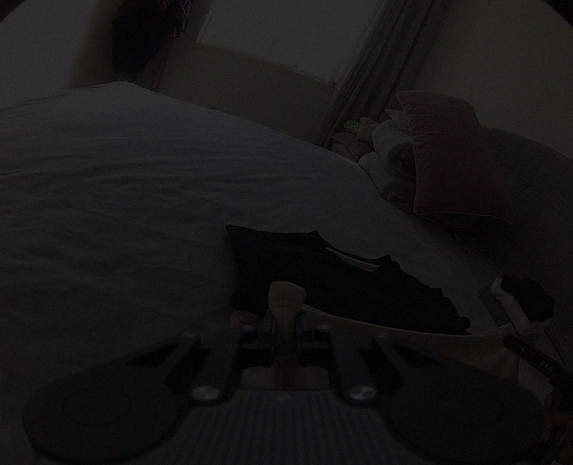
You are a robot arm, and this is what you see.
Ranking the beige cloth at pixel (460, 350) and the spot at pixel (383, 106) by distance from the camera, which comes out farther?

the spot at pixel (383, 106)

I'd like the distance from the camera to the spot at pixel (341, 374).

0.07 m

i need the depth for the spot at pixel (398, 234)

0.64 m

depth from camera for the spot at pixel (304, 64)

2.05 m

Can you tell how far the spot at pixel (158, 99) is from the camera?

1.02 m

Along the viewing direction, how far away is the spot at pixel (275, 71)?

1.97 m

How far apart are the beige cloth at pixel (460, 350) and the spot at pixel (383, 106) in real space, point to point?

2.47 m

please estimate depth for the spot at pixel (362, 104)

2.02 m

